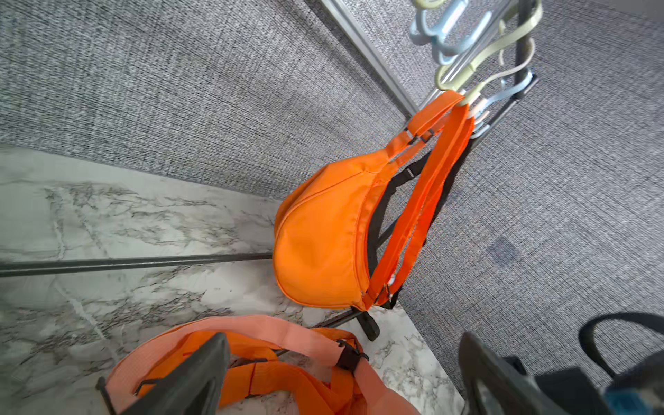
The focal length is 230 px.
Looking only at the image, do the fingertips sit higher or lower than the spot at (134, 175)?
lower

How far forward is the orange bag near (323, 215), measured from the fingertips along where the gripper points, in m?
0.250

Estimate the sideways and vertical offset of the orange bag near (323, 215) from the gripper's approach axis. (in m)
0.023 to the left and 0.076 down

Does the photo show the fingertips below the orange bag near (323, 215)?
yes

